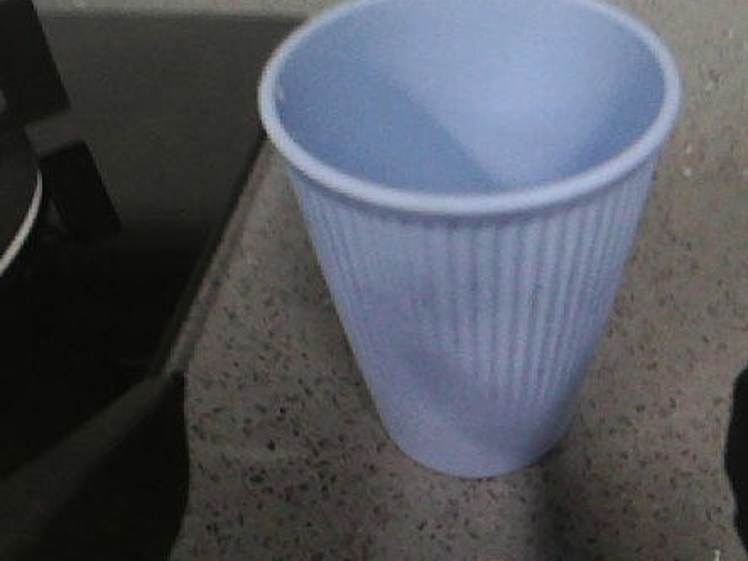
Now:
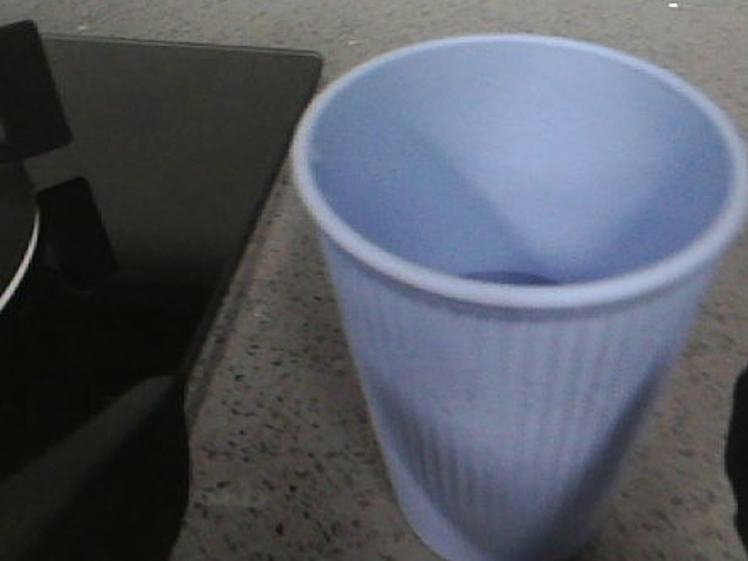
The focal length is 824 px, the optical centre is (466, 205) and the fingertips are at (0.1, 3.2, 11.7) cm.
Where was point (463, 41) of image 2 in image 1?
out of view
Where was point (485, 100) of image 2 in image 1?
[444, 42]
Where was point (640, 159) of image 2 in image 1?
[589, 89]
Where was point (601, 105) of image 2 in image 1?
[553, 43]
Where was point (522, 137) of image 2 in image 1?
[481, 75]
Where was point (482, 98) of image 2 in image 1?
[441, 40]
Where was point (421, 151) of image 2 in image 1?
[385, 91]
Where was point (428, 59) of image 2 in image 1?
[389, 7]
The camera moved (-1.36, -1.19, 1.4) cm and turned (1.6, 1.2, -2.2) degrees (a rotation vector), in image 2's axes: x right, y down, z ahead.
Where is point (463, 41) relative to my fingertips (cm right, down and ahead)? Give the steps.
Match in image 1: out of view, so can't triangulate
Depth ~ 18.8 cm
Right of the camera = (x - centre x) * depth / focal length = (463 - 466) * 18.8 / 824 = -0.1 cm
Down from the camera = (y - centre y) * depth / focal length = (41 - 205) * 18.8 / 824 = -3.7 cm
From the fingertips = (right, down, depth) - fingertips = (-0.1, -3.7, 18.8) - (0.1, 3.2, 11.7) = (-0.2, -6.9, 7.1) cm
Would the fingertips close on that exact spot? no
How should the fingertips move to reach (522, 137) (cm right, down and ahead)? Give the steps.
Match in image 1: (481, 75)
Lens distortion: small
Without the rotation = (481, 75) rotated by (-1.6, -1.2, 2.2) degrees = (468, 99)
Shift in x = 468 - 522 = -54 px
Pixels from centre = 468 - 466 = 2 px
Depth = (focal length * move right - pixels from centre * move ahead) / shift = (824 * (-1.36) - 2 * 1.4) / (-54) = (-1120.64 - 2.8) / (-54) = -1123.44 / (-54) = 20.8 cm
Right of the camera = (x - centre x) * depth / focal length = (522 - 466) * 20.8 / 824 = 1.4 cm
Down from the camera = (y - centre y) * depth / focal length = (137 - 205) * 20.8 / 824 = -1.7 cm
From the fingertips = (right, down, depth) - fingertips = (1.4, -1.7, 20.8) - (0.1, 3.2, 11.7) = (1.3, -4.9, 9.1) cm
Would the fingertips close on that exact spot? no
